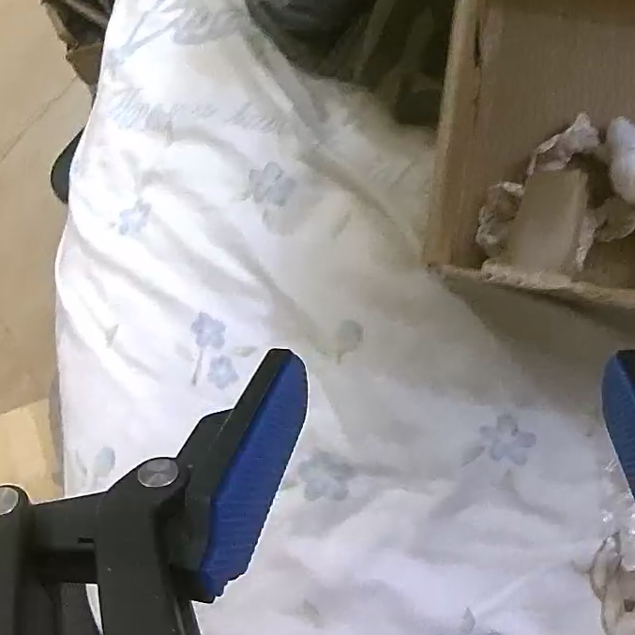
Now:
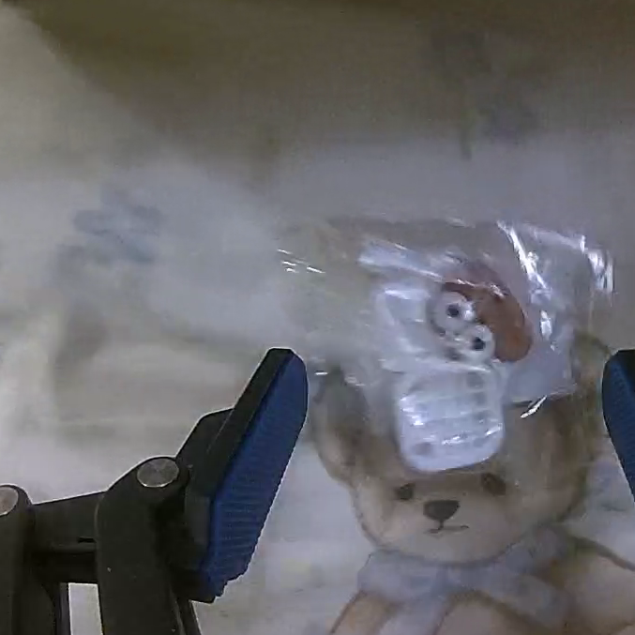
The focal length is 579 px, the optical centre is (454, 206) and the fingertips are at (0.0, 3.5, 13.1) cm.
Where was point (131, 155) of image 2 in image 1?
[524, 401]
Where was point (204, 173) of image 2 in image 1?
[564, 421]
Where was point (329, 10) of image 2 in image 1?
out of view
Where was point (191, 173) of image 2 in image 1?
[556, 419]
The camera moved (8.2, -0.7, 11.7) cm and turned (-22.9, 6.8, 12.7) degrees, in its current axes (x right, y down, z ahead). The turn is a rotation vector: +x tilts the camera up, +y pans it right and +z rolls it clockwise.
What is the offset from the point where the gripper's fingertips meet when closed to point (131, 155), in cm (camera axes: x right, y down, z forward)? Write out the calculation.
Match in image 1: (524, 401)
Lens distortion: too large to triangulate
Depth by eye ≈ 11.9 cm
Right of the camera ≈ -7.5 cm
Down from the camera ≈ -1.2 cm
From the fingertips = (right, down, depth) − fingertips = (-7.5, -1.2, 11.9) − (0.0, 3.5, 13.1) = (-7.5, -4.7, -1.2) cm
Between the fingers? no
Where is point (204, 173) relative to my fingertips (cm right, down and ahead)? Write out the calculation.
Match in image 1: (564, 421)
Lens distortion: too large to triangulate
Depth by eye ≈ 12.1 cm
Right of the camera ≈ -5.6 cm
Down from the camera ≈ -0.7 cm
From the fingertips = (right, down, depth) − fingertips = (-5.6, -0.7, 12.1) − (0.0, 3.5, 13.1) = (-5.6, -4.2, -1.0) cm
Between the fingers? no
